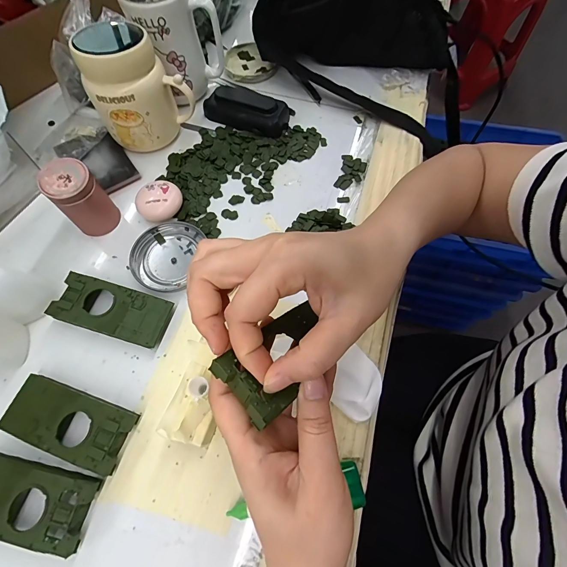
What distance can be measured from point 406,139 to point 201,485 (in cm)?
43.5

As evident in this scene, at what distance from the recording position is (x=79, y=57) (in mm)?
301

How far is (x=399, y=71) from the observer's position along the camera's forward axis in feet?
1.463

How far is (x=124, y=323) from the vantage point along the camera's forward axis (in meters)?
0.285

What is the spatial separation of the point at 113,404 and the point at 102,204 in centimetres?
19.8

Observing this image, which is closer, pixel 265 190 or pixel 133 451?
pixel 133 451

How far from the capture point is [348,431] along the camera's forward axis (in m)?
0.265

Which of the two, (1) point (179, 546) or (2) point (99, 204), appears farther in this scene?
(2) point (99, 204)

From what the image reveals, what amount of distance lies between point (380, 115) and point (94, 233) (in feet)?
1.248

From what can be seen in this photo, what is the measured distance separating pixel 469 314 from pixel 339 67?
76.8cm

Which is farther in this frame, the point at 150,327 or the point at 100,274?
the point at 100,274

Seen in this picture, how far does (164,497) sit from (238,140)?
38.0cm

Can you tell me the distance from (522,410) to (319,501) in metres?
0.178

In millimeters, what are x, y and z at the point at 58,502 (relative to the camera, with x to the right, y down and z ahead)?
(-165, 160, 230)

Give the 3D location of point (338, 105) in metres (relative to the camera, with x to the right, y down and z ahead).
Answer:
(0.074, -0.240, 0.425)

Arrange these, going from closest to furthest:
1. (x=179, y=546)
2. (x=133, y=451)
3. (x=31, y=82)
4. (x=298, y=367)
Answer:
(x=298, y=367)
(x=179, y=546)
(x=133, y=451)
(x=31, y=82)

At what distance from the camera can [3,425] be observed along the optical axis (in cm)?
25.6

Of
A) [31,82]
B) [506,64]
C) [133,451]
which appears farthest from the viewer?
[506,64]

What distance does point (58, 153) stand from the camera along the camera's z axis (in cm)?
38.2

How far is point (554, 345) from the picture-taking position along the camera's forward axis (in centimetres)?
24.0

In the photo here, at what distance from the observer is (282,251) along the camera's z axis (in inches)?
6.27

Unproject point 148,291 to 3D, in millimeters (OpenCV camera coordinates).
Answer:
(-131, 8, 306)

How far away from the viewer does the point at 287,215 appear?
0.354 metres
